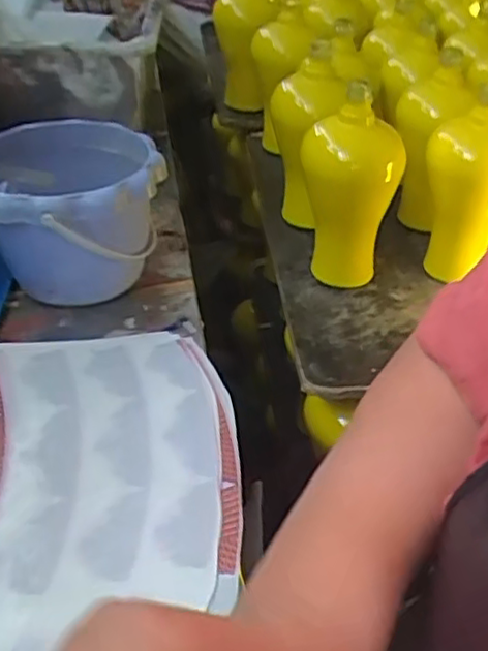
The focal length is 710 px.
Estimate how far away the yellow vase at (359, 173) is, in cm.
72.6
